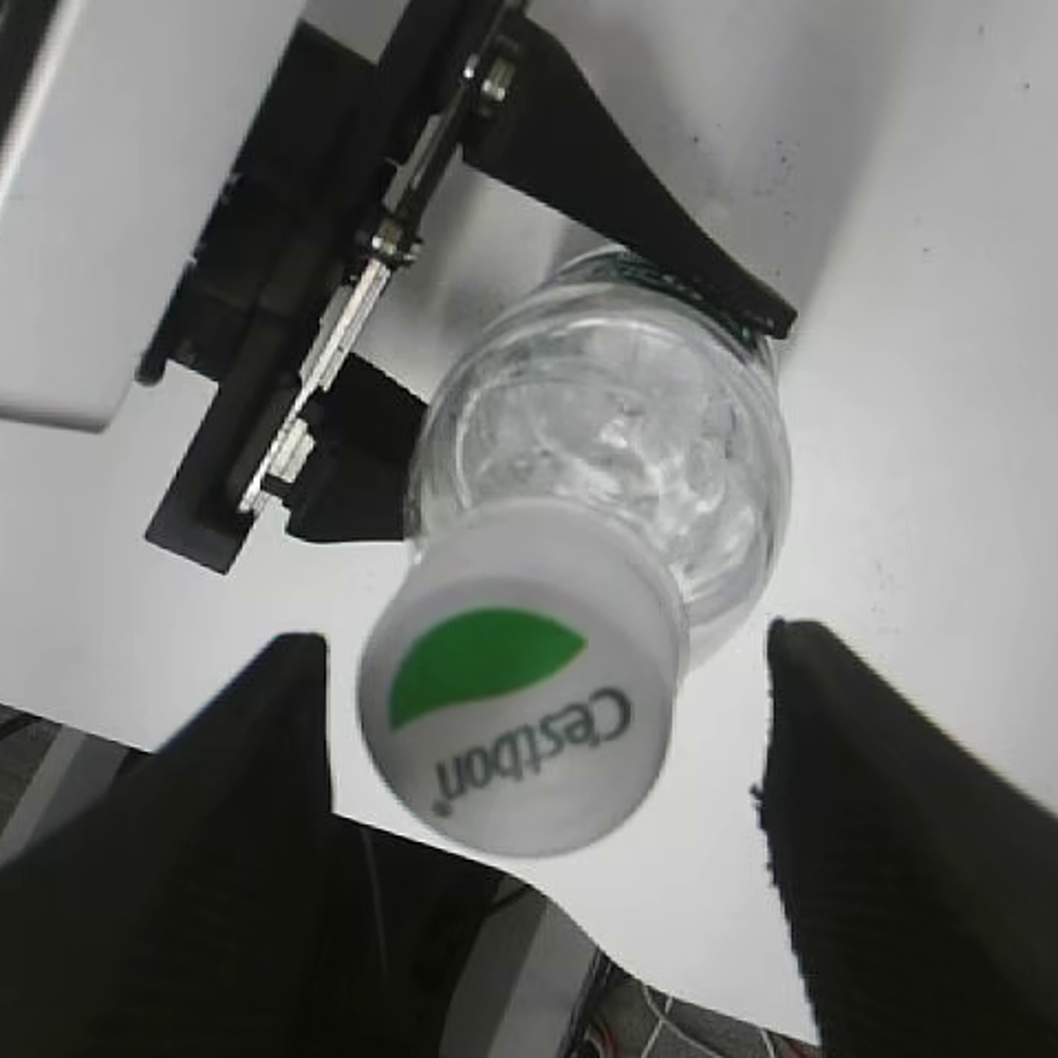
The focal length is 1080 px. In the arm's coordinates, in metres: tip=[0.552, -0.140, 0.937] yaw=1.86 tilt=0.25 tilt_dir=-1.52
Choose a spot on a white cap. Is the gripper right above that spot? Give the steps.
White cap: at (521, 673)
Where the gripper would land: (548, 714)
Error right in the image ≈ 0.002 m
Error up in the image ≈ 0.018 m
Image right, in the arm's axes = (cos(yaw), sin(yaw)) = (cos(1.86), sin(1.86)) = (-0.285, 0.958)
Image up, in the arm's axes = (-sin(yaw), cos(yaw)) = (-0.958, -0.285)
Move = error right × image right + error up × image up = 0.002 × (-0.285, 0.958) + 0.018 × (-0.958, -0.285) = (-0.018, -0.003) m
Target = tip + move = (0.552, -0.140) + (-0.018, -0.003) = (0.534, -0.143) m
Distance to move = √((-0.018)² + (-0.003)²) = 0.018 m
Lined up (within 0.02 m)? 0.018 < 0.02, so yes
